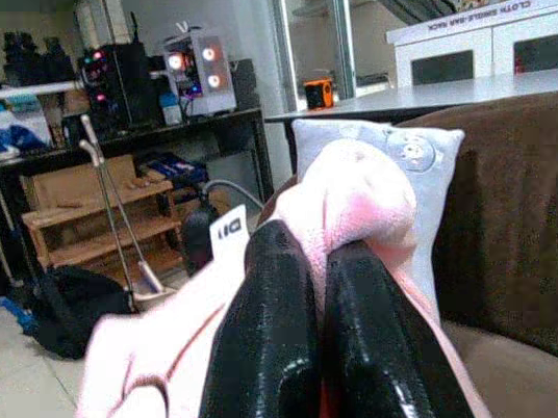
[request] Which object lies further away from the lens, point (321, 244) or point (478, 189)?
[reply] Point (478, 189)
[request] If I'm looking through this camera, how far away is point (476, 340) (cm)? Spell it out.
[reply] Sixty-four centimetres
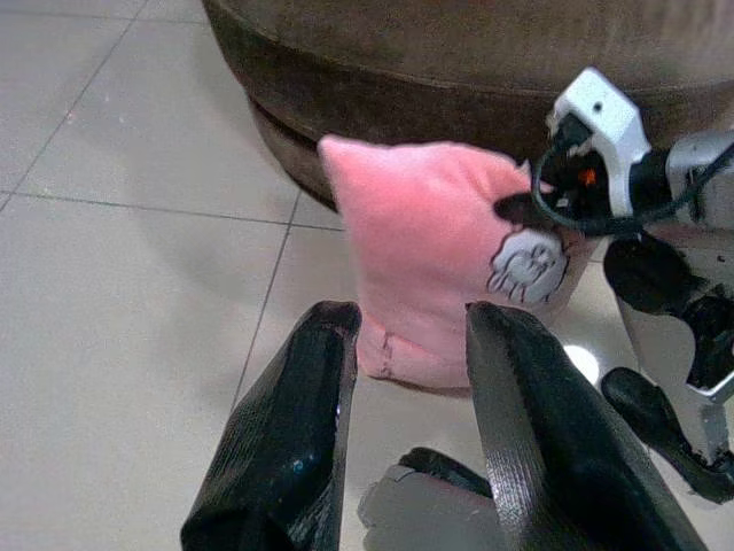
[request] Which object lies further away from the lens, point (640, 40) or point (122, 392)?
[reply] Point (122, 392)
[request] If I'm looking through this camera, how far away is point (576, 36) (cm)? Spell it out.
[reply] Forty-five centimetres
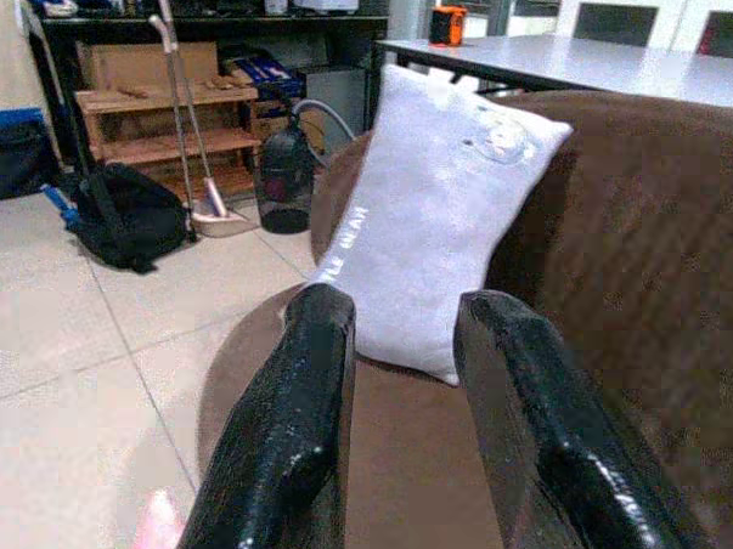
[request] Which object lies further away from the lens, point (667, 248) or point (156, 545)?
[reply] Point (667, 248)
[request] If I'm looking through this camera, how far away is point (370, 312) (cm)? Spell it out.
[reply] Sixty-three centimetres
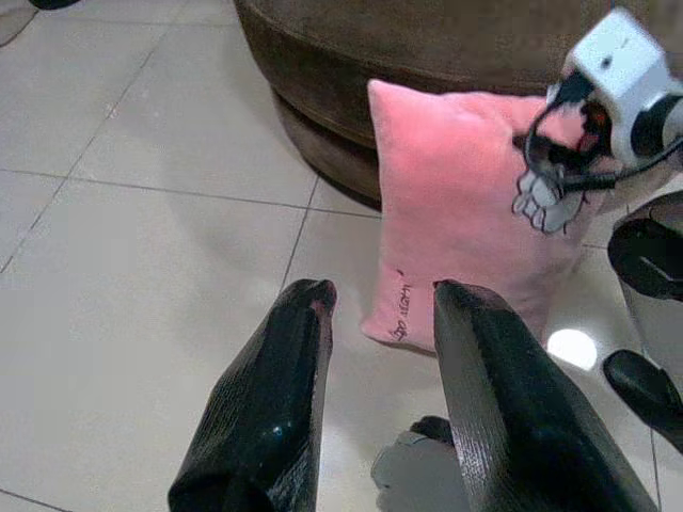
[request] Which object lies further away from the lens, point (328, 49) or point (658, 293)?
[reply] Point (328, 49)
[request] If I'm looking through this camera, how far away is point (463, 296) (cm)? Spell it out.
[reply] Nine centimetres
